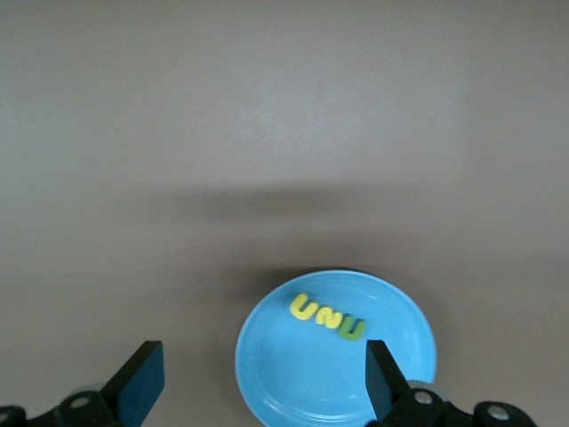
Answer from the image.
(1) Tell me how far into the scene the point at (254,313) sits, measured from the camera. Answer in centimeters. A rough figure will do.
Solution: Its depth is about 33 centimeters.
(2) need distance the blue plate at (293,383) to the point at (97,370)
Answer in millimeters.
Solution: I get 214 millimeters.
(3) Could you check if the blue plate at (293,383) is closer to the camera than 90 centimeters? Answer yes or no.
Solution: Yes
